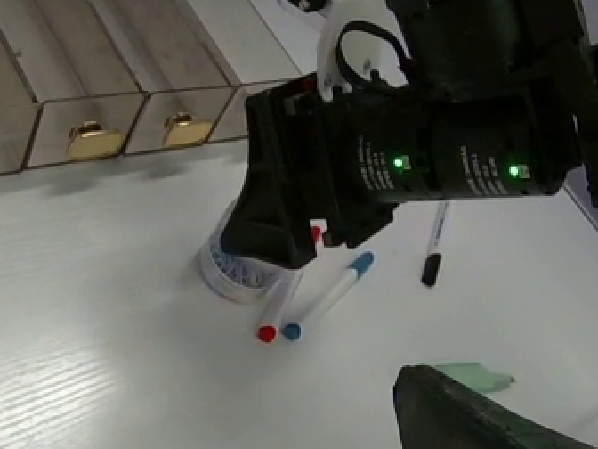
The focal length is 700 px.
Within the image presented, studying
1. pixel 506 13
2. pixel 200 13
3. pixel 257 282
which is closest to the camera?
pixel 506 13

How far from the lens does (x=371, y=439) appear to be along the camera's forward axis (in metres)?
0.485

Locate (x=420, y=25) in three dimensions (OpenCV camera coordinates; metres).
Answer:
(0.049, -0.081, 0.307)

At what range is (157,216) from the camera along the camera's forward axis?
1.665ft

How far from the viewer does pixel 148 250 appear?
48.5cm

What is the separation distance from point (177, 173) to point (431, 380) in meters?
0.433

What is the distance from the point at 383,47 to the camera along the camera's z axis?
38.8cm

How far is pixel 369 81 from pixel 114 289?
0.208 metres

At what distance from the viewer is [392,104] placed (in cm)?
36.4

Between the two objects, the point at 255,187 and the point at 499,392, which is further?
the point at 499,392

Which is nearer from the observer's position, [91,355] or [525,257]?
[91,355]

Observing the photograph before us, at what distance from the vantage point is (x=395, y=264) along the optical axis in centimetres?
60.7

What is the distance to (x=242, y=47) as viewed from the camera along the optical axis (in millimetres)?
629

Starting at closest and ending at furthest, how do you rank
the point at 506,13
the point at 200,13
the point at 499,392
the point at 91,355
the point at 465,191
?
1. the point at 506,13
2. the point at 465,191
3. the point at 91,355
4. the point at 499,392
5. the point at 200,13

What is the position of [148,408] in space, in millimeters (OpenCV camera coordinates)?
(-92, 113, 412)

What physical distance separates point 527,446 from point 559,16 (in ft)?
0.786

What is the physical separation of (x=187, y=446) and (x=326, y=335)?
0.493 feet

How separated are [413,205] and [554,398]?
8.17 inches

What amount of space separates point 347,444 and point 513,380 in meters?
0.188

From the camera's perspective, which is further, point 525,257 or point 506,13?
point 525,257

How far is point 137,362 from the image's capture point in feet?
1.404

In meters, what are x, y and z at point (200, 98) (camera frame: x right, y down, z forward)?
(-0.073, -0.090, 0.514)

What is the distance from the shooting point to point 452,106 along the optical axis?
0.337 metres
